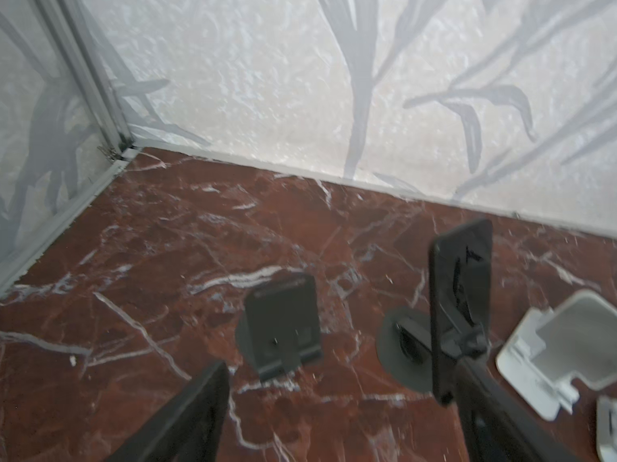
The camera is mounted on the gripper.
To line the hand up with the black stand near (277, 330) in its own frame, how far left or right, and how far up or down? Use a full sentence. It's 0.054 m to the left and 0.093 m down in the gripper's frame.
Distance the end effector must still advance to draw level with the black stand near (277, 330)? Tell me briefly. The black stand near (277, 330): 0.102 m.
